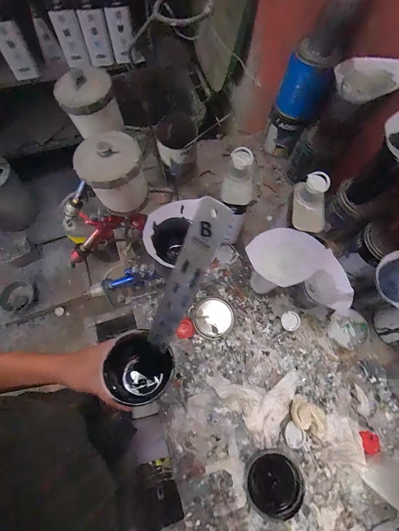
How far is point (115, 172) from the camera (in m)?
0.392
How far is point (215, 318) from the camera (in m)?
0.577
